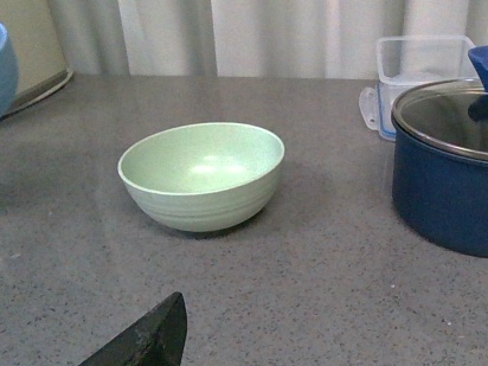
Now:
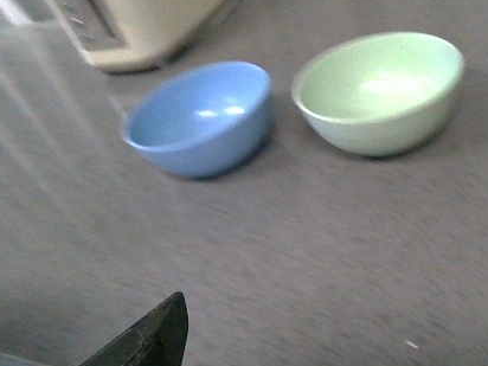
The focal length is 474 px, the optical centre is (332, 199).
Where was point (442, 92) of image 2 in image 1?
[265, 176]
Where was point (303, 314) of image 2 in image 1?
out of view
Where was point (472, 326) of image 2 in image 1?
out of view
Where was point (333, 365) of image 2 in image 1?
out of view
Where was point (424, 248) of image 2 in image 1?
[239, 320]
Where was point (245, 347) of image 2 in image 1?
out of view
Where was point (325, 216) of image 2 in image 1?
[138, 291]
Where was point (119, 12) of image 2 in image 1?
out of view
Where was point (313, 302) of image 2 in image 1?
out of view
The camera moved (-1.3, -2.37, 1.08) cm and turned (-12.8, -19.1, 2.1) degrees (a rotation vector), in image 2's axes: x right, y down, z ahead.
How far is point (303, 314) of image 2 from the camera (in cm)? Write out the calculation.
Same point in image 1: out of view, so can't triangulate
Estimated depth ≈ 29.0 cm
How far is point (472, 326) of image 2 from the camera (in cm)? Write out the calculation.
Same point in image 1: out of view, so can't triangulate
Estimated depth ≈ 25.7 cm
